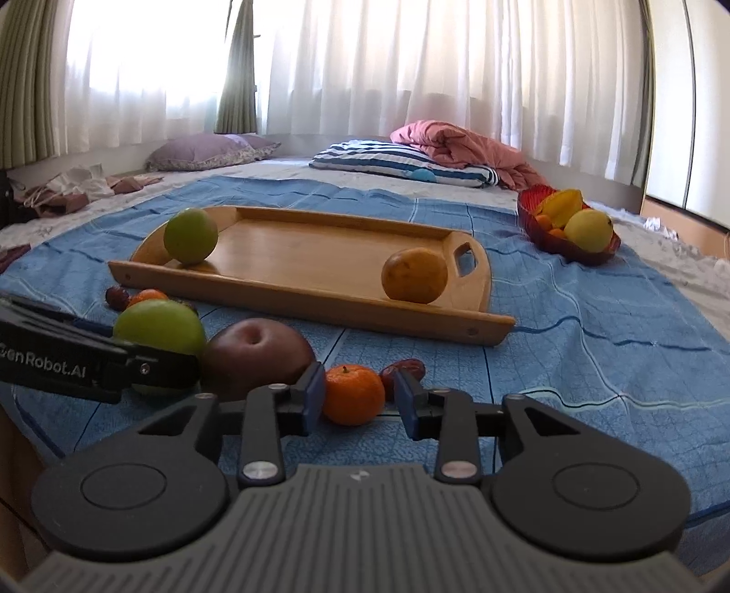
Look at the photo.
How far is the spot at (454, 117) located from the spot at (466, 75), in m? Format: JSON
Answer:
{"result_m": 0.243}
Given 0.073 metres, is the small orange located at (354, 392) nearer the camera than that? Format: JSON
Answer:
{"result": false}
